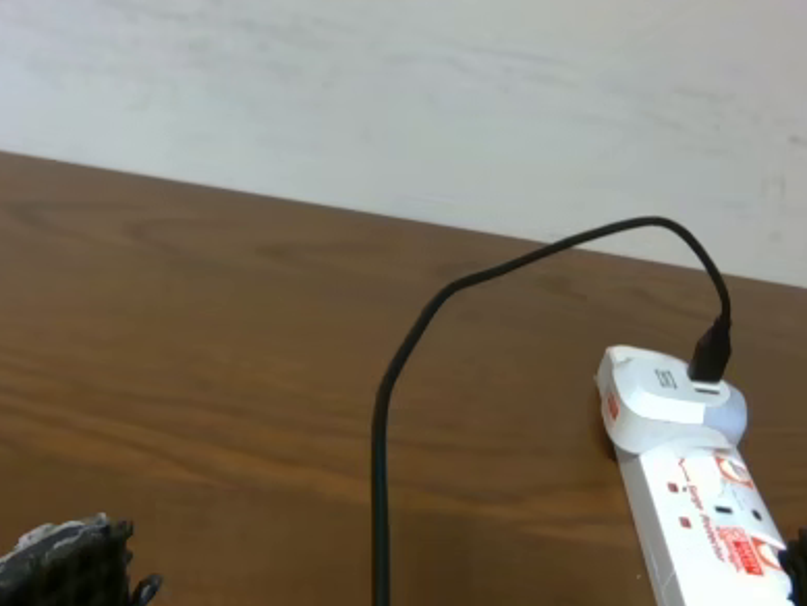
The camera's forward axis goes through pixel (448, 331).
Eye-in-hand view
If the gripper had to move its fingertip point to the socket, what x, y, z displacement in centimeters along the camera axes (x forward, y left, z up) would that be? [19.9, -11.7, -6.3]
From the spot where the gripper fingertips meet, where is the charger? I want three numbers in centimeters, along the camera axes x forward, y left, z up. [23.3, 3.2, -3.9]
